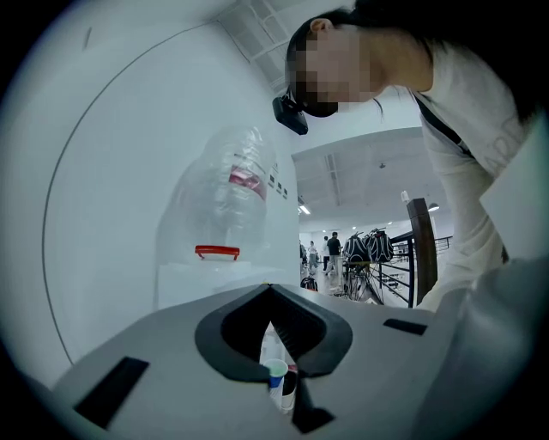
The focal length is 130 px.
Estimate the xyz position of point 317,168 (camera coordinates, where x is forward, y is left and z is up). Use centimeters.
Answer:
(357.4, -131.2, 149.2)

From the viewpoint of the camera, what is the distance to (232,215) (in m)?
0.310

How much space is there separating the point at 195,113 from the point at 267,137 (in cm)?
38.4

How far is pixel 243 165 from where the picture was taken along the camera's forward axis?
1.152 ft

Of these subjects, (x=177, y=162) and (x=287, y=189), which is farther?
(x=287, y=189)

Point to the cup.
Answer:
[276, 373]

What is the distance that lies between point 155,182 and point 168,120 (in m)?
0.267

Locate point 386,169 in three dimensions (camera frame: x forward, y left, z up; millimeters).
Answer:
(3028, -3412, 1496)

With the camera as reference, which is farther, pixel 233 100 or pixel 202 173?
pixel 233 100

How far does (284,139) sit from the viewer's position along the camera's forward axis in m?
1.537

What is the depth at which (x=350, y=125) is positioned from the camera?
4.423 feet

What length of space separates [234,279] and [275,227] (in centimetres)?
80.9

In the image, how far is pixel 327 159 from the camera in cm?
319.3

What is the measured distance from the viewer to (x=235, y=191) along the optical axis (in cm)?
32.2

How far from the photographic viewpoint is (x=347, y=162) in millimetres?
3176

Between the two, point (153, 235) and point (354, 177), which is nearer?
point (153, 235)

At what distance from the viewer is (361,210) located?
212.55 inches

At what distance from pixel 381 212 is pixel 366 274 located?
164.09 inches
